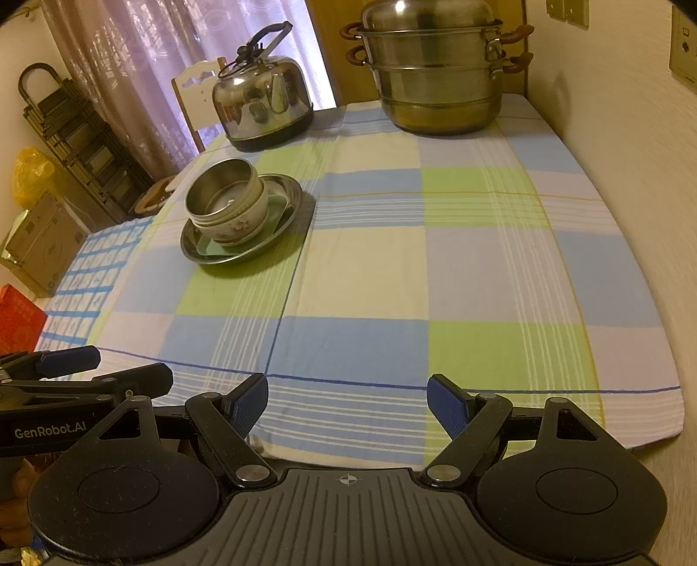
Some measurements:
how far apart the spot at (544, 391) and the spot at (568, 67)
A. 55.8 cm
B. 33.2 cm
C. 19.8 cm
A
how far apart the spot at (246, 461) and the spot at (326, 399)
A. 25.2 cm
B. 49.0 cm
A
how far apart the spot at (612, 171) and the spot at (173, 185)
A. 177.1 cm
B. 80.9 cm
A
Of the spot at (544, 391) and the spot at (173, 185), which is a longer way from the camera?
A. the spot at (544, 391)
B. the spot at (173, 185)
B
i need the depth for the spot at (326, 399)
A. 10.1 cm
B. 21.0 cm
C. 14.5 cm
D. 30.4 cm
D
Distance from camera to the spot at (568, 67) minus distance to the spot at (587, 302): what is it?
A. 7.8 cm
B. 16.2 cm
A
